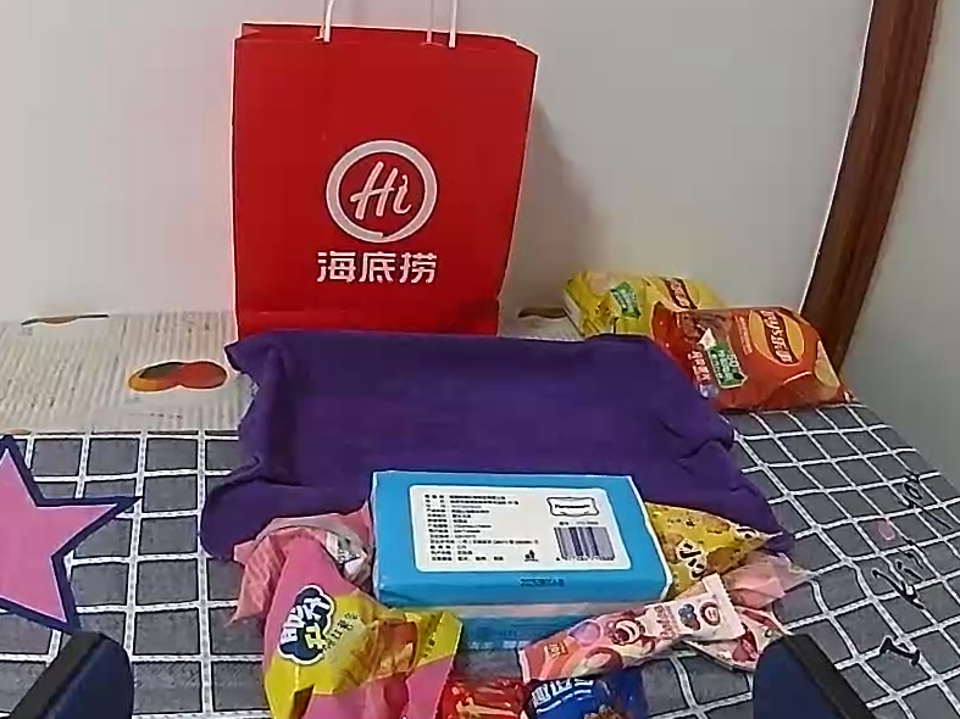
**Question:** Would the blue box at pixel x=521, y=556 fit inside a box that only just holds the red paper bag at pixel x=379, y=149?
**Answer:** yes

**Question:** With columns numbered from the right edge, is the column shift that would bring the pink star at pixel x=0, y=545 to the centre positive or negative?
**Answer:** negative

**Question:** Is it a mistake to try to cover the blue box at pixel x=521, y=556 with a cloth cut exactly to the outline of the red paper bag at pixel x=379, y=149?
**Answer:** no

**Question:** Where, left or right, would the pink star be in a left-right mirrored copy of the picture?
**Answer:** right

